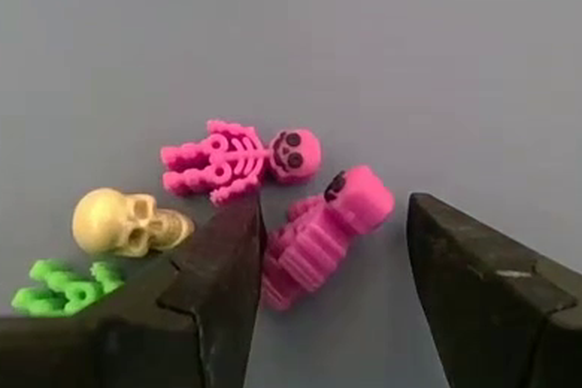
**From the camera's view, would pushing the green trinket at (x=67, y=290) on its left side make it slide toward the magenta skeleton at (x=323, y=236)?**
yes

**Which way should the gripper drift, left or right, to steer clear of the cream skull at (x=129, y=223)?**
right

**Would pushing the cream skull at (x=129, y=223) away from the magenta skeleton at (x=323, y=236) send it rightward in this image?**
no

